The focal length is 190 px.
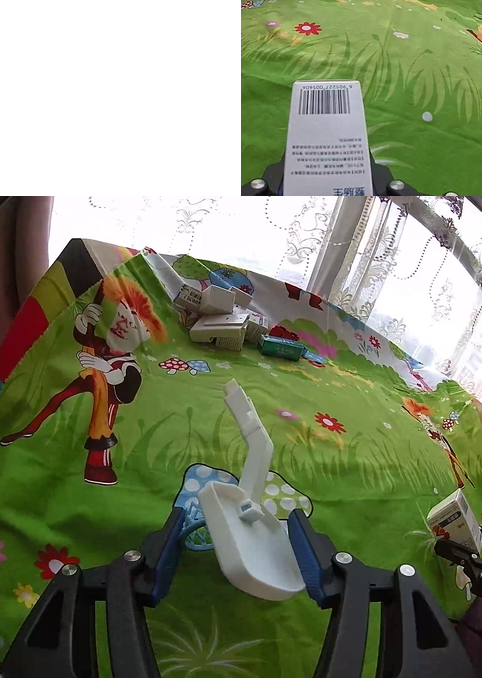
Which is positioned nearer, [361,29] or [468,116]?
[468,116]

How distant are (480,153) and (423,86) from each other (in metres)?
0.089

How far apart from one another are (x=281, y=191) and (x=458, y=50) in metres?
0.260

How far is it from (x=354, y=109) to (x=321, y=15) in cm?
22.0

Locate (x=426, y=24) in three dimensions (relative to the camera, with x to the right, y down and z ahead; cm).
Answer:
(10.4, -11.2, 26.9)

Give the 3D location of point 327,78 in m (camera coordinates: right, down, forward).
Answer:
(-0.034, -0.020, 0.185)

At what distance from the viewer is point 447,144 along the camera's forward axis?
15.0 cm

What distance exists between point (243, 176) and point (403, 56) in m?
0.202

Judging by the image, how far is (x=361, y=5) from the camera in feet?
0.962

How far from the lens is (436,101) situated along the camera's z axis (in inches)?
6.95

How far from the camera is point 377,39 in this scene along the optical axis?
0.231 m

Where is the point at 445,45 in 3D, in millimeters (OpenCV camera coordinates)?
(120, -72, 239)

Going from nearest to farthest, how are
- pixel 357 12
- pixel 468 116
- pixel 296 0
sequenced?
pixel 468 116, pixel 357 12, pixel 296 0

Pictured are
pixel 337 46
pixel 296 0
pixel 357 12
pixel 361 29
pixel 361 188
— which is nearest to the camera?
pixel 361 188

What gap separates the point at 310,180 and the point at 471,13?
1.391 feet

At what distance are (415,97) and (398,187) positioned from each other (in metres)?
0.113

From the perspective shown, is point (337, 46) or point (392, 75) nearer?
point (392, 75)

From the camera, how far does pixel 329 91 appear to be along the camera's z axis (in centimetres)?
10.3

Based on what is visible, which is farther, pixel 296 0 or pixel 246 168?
pixel 296 0

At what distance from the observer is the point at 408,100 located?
0.175 meters

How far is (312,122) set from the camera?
91mm

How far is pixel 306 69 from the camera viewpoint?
190 millimetres
